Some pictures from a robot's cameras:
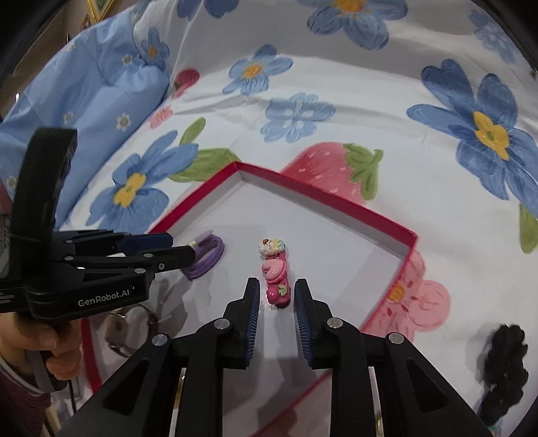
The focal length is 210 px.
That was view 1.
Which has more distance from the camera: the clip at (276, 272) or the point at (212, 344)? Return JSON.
{"answer": "clip at (276, 272)"}
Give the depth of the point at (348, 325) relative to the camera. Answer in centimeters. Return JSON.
{"answer_cm": 7.6}
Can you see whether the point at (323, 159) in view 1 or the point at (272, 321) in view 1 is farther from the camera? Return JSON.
{"answer": "point at (323, 159) in view 1"}
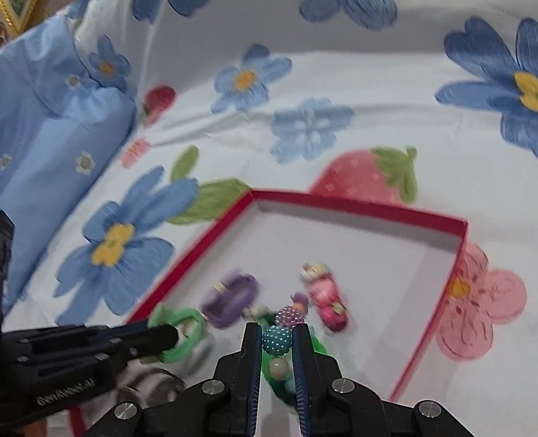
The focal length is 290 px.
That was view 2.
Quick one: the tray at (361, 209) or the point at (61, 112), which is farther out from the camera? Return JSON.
{"answer": "point at (61, 112)"}
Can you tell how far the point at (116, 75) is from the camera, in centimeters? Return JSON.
{"answer_cm": 57.5}
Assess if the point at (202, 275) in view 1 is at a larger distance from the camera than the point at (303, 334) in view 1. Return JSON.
{"answer": true}
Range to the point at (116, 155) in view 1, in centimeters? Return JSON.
{"answer_cm": 40.6}
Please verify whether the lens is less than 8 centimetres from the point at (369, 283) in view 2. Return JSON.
{"answer": false}
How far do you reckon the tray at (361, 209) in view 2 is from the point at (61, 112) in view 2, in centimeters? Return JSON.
{"answer_cm": 77.4}
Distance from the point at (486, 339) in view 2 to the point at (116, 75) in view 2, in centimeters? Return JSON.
{"answer_cm": 79.6}
